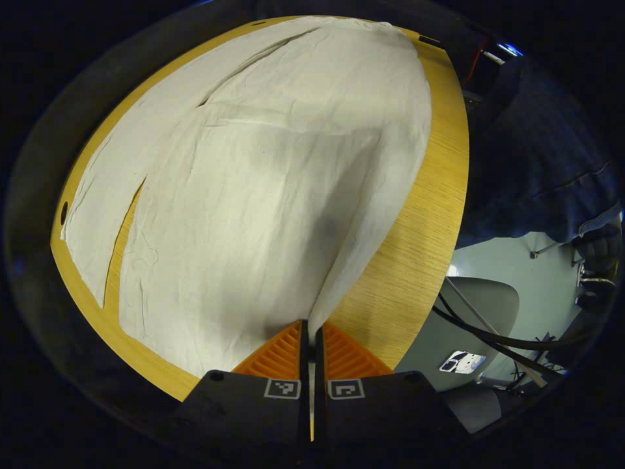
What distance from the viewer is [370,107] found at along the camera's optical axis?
0.142m

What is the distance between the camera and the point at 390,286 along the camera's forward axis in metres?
0.132

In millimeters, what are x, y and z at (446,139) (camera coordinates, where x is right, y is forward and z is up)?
(117, 136, 96)

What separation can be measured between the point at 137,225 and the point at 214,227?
3.87 inches

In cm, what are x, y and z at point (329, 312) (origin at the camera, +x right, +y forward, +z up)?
(1.1, 12.6, -5.8)

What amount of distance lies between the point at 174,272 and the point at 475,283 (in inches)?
22.79

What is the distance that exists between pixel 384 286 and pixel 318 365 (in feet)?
0.244

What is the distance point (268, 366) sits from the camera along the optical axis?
8.3 centimetres

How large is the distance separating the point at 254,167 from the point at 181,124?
0.125m

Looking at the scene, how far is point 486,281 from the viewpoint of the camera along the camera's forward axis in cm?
38.0

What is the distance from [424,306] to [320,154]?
5.73 inches

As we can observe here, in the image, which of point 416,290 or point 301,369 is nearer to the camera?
point 301,369

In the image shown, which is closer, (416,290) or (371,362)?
(371,362)

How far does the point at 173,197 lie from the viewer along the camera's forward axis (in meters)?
0.148

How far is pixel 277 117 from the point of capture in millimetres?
147

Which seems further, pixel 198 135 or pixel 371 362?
pixel 198 135

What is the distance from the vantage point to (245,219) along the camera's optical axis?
0.460ft

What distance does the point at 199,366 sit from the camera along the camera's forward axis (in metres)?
0.135

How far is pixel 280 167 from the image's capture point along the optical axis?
142 mm

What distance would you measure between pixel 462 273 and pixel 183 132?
23.82 inches

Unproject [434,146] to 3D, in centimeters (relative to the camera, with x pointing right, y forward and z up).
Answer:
(10.1, 13.7, 8.4)
